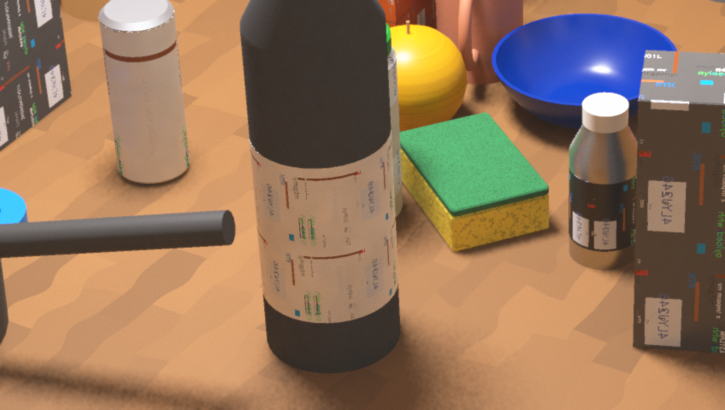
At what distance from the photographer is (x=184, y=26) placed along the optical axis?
6.104 ft

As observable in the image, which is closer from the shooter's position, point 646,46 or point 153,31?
point 153,31

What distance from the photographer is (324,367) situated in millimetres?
1459

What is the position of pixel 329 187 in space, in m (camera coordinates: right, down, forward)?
(-0.020, -0.011, 1.384)

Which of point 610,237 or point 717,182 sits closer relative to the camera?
point 717,182

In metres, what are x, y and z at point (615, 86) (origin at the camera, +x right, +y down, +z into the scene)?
(0.192, -0.090, 1.738)

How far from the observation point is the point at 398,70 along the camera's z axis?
1.653 metres

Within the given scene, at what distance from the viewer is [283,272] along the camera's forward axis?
143.0 cm

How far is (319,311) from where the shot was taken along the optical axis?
1435mm

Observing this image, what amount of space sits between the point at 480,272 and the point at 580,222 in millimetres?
76

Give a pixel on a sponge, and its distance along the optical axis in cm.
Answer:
(473,182), 157.7 cm

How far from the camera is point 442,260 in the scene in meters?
1.561

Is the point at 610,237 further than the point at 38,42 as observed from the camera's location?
No

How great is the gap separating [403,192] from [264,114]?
0.283 metres

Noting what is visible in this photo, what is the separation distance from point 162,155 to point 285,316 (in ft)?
0.790

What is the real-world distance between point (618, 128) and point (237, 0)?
1.630 ft

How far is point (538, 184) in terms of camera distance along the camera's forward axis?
1.571 metres

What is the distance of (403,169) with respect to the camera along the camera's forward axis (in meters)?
1.635

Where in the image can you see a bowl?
(574, 63)
